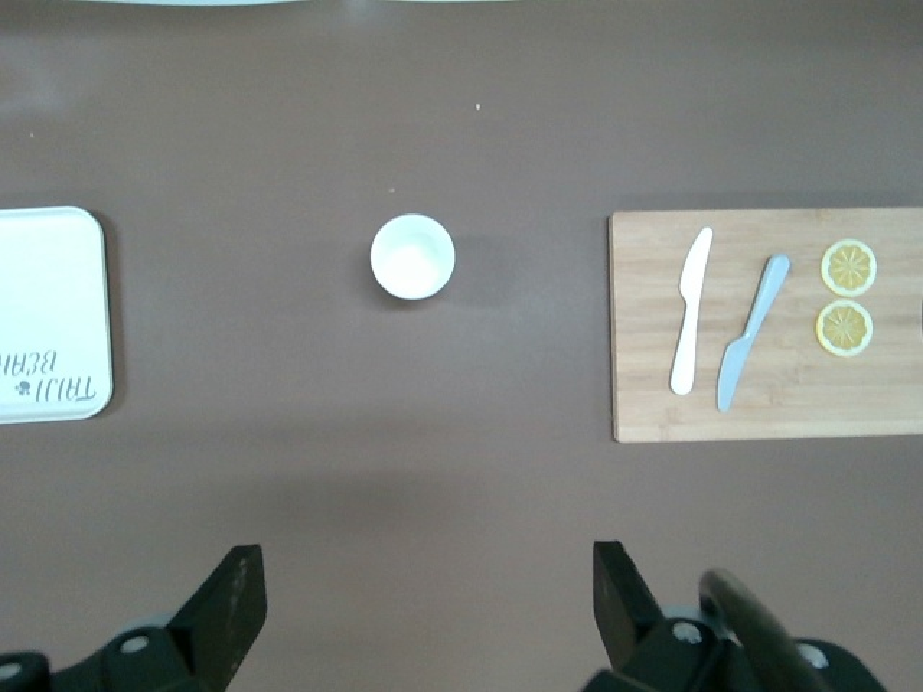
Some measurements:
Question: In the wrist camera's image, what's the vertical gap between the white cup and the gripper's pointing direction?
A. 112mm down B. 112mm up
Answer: B

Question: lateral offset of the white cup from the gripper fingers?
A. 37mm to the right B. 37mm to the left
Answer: B

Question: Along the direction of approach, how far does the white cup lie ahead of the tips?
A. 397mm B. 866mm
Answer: A

